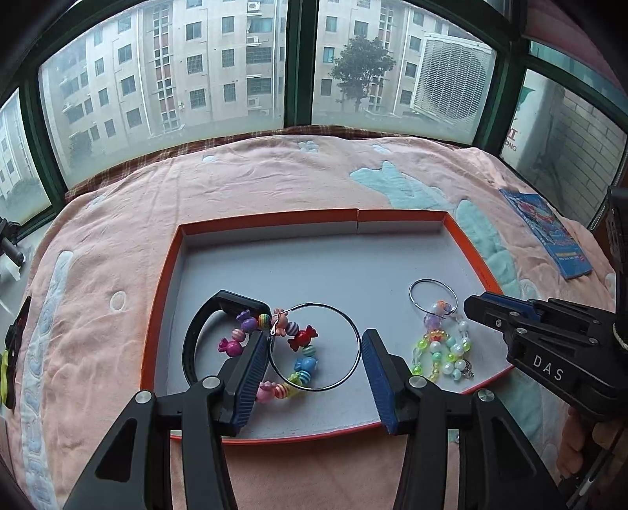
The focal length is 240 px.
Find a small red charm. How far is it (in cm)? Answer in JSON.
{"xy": [304, 337], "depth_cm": 16.3}
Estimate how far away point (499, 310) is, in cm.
13.2
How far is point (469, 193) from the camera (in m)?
0.357
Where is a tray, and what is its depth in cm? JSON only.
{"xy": [356, 261], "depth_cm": 23.1}
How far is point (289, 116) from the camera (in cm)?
42.0
